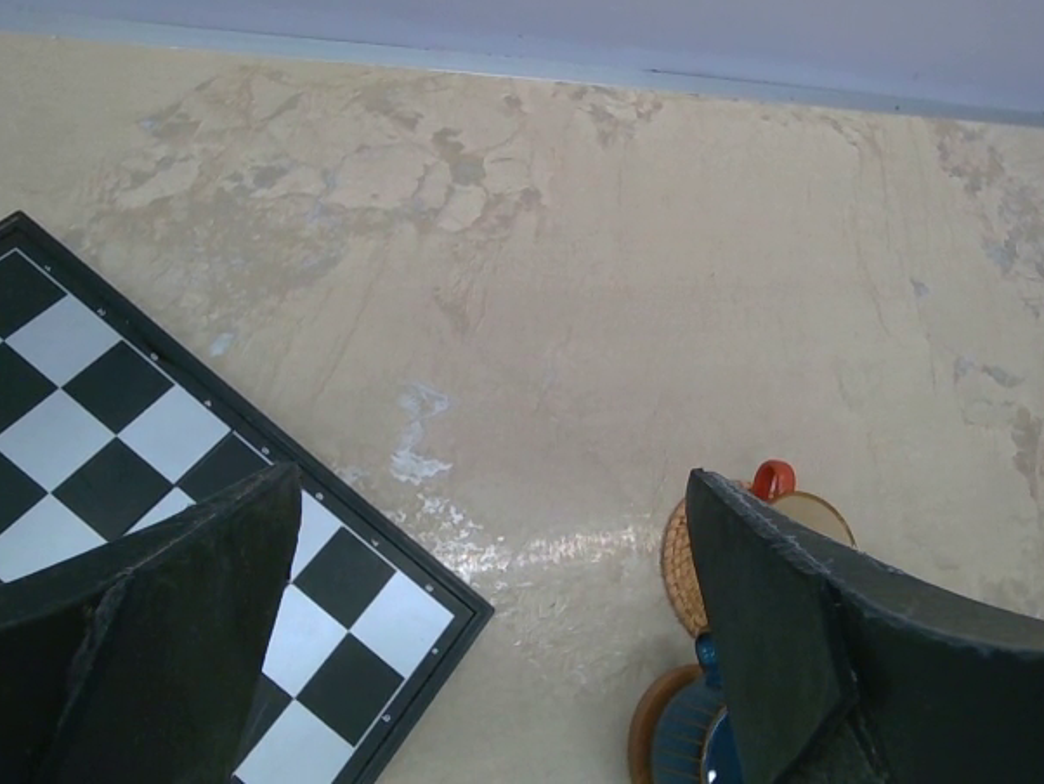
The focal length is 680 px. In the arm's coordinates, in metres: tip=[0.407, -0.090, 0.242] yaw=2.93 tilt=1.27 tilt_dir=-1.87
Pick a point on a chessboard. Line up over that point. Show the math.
Chessboard: pixel (99, 429)
Spot straight below the gripper: (399, 589)
Offset right in the picture ≈ -0.145 m
Offset up in the picture ≈ 0.066 m
Picture right, in the arm's axes = (cos(yaw), sin(yaw)) = (cos(2.93), sin(2.93)) = (-0.978, 0.210)
Picture up, in the arm's axes = (-sin(yaw), cos(yaw)) = (-0.210, -0.978)
Move = offset right · picture right + offset up · picture up = -0.145 · (-0.978, 0.210) + 0.066 · (-0.210, -0.978) = (0.128, -0.095) m
New position = tip + move = (0.407, -0.090) + (0.128, -0.095) = (0.535, -0.185) m
Length of the move = √(0.128² + (-0.095)²) = 0.159 m
Lined up already (within 0.02 m)? 0.159 ≥ 0.02, so no
